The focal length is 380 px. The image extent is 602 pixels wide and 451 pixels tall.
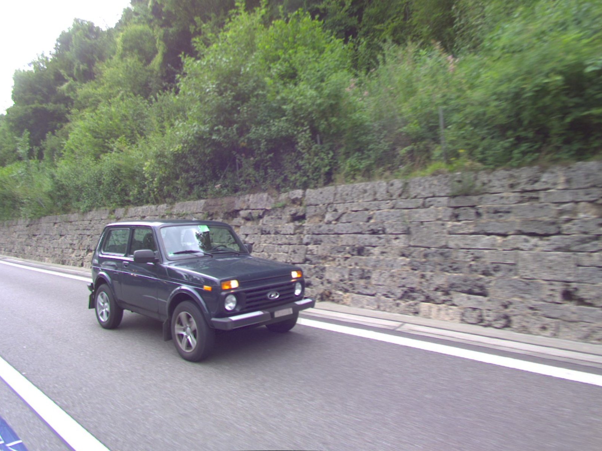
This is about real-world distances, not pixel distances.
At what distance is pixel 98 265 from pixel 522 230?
20.1 ft

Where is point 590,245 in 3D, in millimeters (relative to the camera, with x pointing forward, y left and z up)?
(4768, -3517, -244)

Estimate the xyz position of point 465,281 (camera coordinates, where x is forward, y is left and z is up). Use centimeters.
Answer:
(553, -235, -79)

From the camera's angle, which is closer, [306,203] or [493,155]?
[493,155]

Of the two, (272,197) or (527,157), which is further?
(272,197)

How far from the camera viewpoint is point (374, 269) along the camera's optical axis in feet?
21.1

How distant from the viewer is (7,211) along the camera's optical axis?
82.3ft

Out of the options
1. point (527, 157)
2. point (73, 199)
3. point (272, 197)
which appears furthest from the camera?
point (73, 199)

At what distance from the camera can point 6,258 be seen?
22.1 meters

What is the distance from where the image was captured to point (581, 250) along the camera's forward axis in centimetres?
484

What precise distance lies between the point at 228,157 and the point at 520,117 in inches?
279

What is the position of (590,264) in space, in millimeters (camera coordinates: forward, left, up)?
(4783, -3529, -458)

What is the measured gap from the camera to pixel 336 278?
6.83 metres

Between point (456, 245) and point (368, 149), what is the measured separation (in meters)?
2.78

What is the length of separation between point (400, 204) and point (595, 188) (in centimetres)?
252

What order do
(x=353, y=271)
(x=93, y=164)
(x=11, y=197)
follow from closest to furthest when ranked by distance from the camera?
(x=353, y=271), (x=93, y=164), (x=11, y=197)

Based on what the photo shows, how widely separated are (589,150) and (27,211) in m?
25.5

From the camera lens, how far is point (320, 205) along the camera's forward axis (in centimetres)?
752

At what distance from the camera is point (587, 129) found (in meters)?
5.45

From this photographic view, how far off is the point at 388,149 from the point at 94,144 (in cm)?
1422

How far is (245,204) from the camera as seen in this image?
8.97 metres

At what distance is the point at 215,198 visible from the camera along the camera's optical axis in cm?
1018

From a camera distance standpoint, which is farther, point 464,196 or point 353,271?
point 353,271
